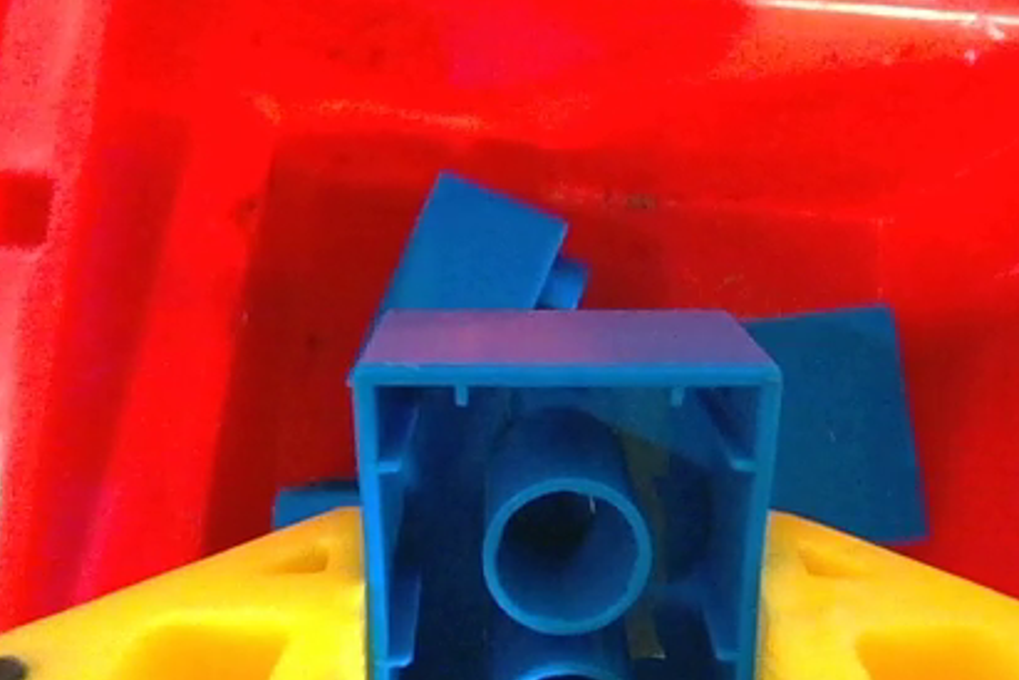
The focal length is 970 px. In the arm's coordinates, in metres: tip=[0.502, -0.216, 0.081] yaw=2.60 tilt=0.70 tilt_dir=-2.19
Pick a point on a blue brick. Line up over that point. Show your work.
Blue brick: pixel (564, 529)
Where the gripper would land: (564, 566)
Error right in the picture ≈ -0.001 m
Error up in the picture ≈ 0.003 m
Picture right, in the arm's axes = (cos(yaw), sin(yaw)) = (cos(2.60), sin(2.60)) = (-0.857, 0.516)
Picture up, in the arm's axes = (-sin(yaw), cos(yaw)) = (-0.516, -0.857)
Move = error right · picture right + error up · picture up = -0.001 · (-0.857, 0.516) + 0.003 · (-0.516, -0.857) = (-0.001, -0.003) m
Target = tip + move = (0.502, -0.216) + (-0.001, -0.003) = (0.501, -0.219) m
Length of the move = √((-0.001)² + (-0.003)²) = 0.003 m
Already lined up (within 0.02 m)? 0.003 < 0.02, so yes
